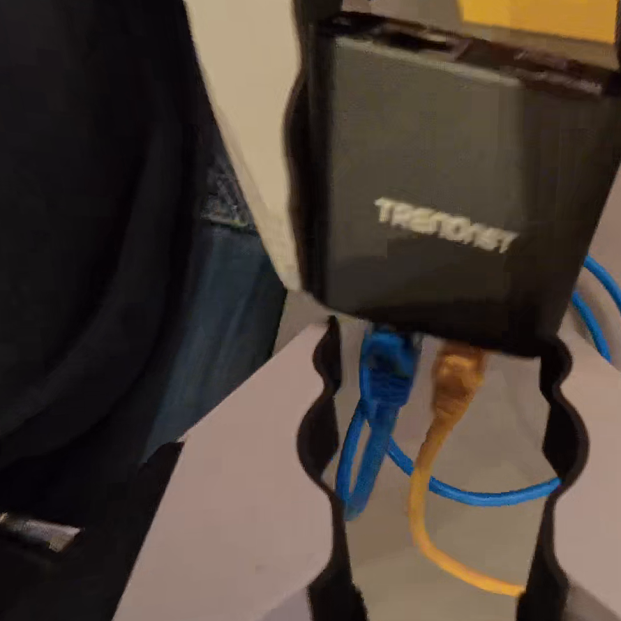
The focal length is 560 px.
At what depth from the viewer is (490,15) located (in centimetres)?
33.6

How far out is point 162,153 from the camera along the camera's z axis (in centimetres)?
35.3

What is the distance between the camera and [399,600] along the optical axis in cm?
28.9

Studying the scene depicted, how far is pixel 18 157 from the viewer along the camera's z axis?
0.295 meters

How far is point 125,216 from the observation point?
1.115 ft

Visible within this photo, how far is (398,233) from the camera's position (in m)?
0.105
